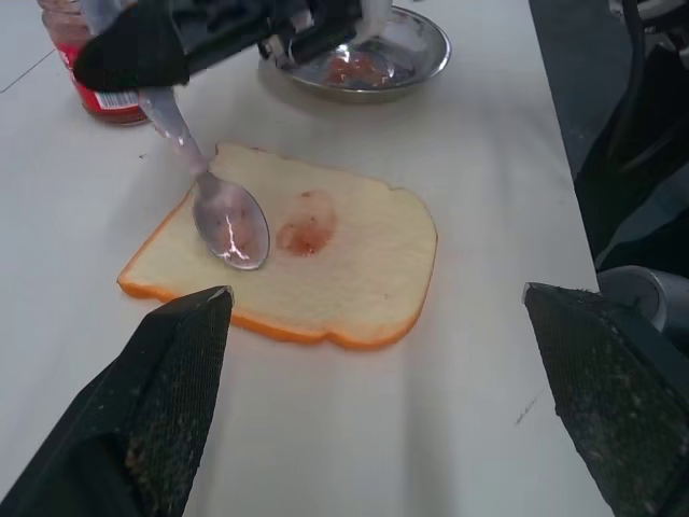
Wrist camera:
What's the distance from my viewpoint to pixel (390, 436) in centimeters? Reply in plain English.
From the lens, pixel (390, 436) is about 16.0 cm away.
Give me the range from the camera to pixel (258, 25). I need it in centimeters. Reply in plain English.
Seen from the camera, pixel (258, 25) lies at a depth of 15.0 cm.
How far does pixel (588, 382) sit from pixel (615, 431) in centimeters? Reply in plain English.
In the real scene, pixel (615, 431) and pixel (588, 382) are separated by 0.9 cm, point to point.
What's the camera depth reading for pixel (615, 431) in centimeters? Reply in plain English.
Looking through the camera, pixel (615, 431) is about 6.9 cm away.
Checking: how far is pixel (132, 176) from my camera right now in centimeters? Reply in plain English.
Pixel (132, 176) appears at a camera distance of 23.8 cm.
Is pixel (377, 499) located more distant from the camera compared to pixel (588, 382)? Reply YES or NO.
YES
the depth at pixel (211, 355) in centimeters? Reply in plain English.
Measured from the camera, pixel (211, 355) is 8.7 cm away.
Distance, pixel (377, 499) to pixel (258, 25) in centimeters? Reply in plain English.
The distance from pixel (377, 499) to pixel (258, 25) is 17.2 cm.
